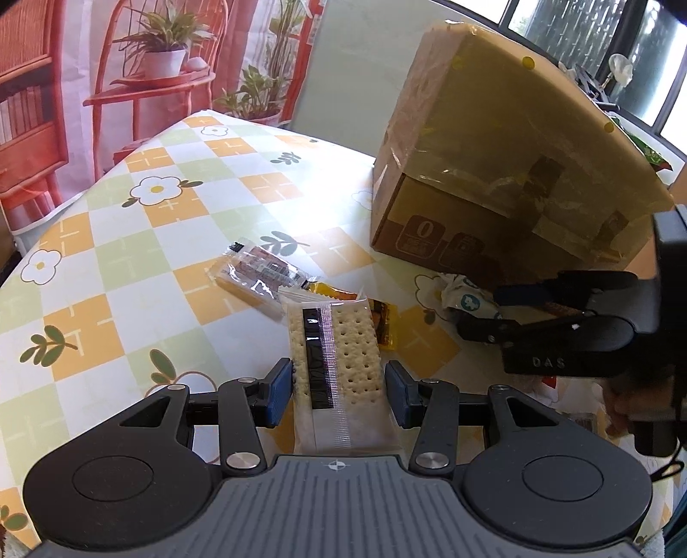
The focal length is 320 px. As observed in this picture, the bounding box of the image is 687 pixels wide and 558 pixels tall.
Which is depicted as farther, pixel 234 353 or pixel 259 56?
pixel 259 56

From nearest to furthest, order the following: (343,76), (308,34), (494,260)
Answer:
1. (494,260)
2. (308,34)
3. (343,76)

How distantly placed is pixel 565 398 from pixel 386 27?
1.633 m

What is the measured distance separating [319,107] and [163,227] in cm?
151.5

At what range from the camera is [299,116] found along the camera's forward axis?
1495 mm

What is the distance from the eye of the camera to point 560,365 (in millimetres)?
146

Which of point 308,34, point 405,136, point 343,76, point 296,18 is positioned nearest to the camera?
point 405,136

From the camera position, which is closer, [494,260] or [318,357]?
[318,357]

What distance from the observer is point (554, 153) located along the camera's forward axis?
19.9 centimetres

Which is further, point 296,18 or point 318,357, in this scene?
point 296,18

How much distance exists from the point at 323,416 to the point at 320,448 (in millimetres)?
15

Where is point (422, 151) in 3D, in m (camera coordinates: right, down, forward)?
(0.061, -0.109, 0.224)

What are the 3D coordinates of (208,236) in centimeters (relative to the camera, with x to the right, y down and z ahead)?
(-11.3, -4.8, 25.2)

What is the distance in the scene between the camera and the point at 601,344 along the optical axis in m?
0.136

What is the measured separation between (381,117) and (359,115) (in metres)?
0.117

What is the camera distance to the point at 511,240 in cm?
26.5

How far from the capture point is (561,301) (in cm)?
22.7

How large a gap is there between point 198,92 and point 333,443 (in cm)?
107.8

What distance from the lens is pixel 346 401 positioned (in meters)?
0.137

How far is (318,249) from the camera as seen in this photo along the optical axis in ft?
0.919

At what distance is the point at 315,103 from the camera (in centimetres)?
144.7

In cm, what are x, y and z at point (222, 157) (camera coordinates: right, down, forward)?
(-14.5, -16.4, 34.6)

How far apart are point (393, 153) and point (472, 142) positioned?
0.096 m
